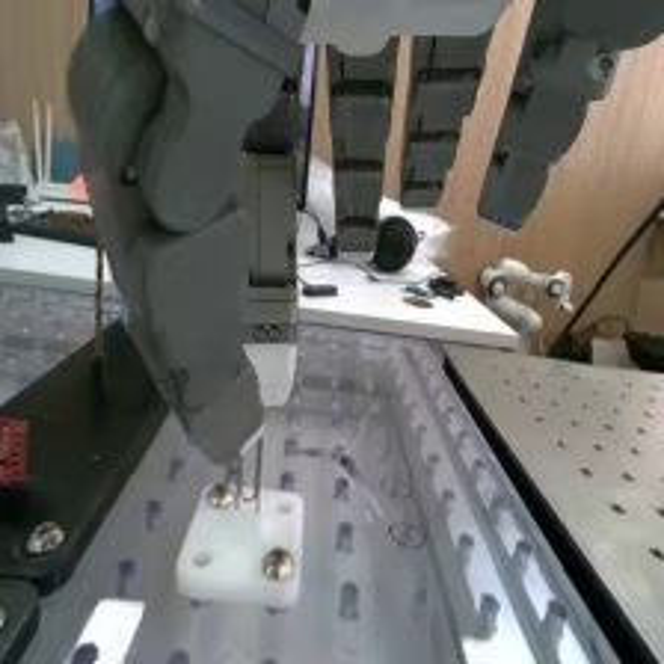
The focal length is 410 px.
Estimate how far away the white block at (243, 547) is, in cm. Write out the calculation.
Actual size ≈ 3.8 cm
Edge pixels: (186, 544), (301, 550)
Apparent size = √((301 - 186)² + (550 - 544)²) = 115 px
Distance = focal length · actual size / apparent size = 410 · 3.8 / 115 = 13.5 cm
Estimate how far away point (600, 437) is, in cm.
26.3
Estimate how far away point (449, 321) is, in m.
0.689
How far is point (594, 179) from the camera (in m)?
2.692
